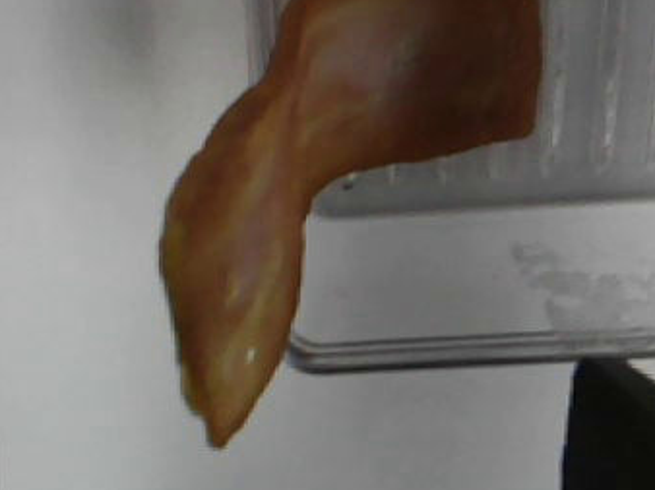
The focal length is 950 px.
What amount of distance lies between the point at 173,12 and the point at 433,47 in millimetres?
53

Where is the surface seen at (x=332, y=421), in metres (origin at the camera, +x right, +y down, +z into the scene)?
(0.001, 0.042, 0.234)

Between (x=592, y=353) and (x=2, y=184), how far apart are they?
4.90 inches

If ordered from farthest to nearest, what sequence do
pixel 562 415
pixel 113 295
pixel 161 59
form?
pixel 562 415, pixel 113 295, pixel 161 59

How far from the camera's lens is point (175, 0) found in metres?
0.19

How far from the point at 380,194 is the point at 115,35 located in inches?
2.60

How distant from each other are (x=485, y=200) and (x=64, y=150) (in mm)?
92

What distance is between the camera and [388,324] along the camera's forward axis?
0.18 metres

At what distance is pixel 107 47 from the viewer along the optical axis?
0.19m

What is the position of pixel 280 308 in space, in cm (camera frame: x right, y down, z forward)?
(-0.7, 1.0, 14.8)

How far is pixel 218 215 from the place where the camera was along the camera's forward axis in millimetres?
124

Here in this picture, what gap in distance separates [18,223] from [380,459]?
10.4cm

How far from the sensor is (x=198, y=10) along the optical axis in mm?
190

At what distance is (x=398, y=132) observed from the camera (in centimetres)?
19.8

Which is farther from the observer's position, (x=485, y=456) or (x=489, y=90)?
(x=485, y=456)

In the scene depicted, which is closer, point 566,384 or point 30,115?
point 30,115

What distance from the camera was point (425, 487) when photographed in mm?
243

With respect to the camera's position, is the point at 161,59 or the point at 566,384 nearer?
the point at 161,59

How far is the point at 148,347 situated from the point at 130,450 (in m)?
0.03

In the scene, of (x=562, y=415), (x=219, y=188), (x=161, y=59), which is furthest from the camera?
(x=562, y=415)

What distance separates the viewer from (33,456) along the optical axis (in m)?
0.23

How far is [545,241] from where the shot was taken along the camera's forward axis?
0.715 ft

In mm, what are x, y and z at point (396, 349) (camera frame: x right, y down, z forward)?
(12, 18, 171)
